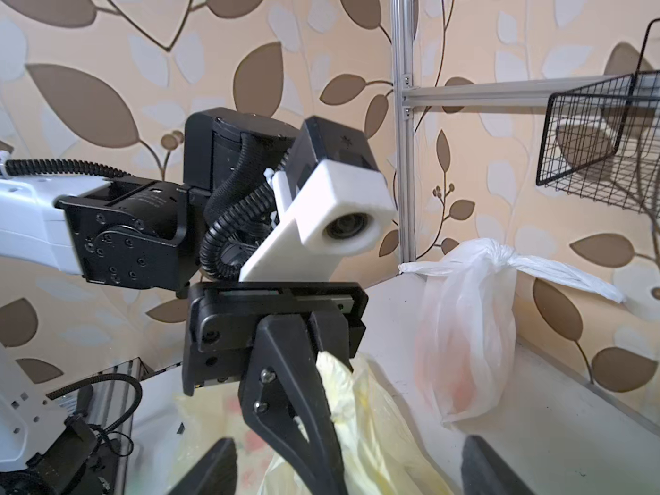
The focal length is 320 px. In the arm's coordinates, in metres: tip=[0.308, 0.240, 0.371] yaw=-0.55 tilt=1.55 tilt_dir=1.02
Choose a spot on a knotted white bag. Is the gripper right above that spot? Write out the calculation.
Knotted white bag: pixel (469, 333)
Where the gripper would land: below the picture
Offset right in the picture ~ 0.152 m
Offset up in the picture ~ 0.315 m
Picture right, in the arm's axes = (cos(yaw), sin(yaw)) = (cos(-0.55), sin(-0.55)) = (0.853, -0.523)
Picture up, in the arm's axes = (-sin(yaw), cos(yaw)) = (0.523, 0.853)
Move = offset right * picture right + offset up * picture up = 0.152 * (0.853, -0.523) + 0.315 * (0.523, 0.853) = (0.294, 0.189) m
Target = tip + move = (0.308, 0.240) + (0.294, 0.189) = (0.602, 0.429) m
Length of the move = sqrt(0.294**2 + 0.189**2) = 0.350 m
Lined up (within 0.02 m)? 0.350 >= 0.02, so no
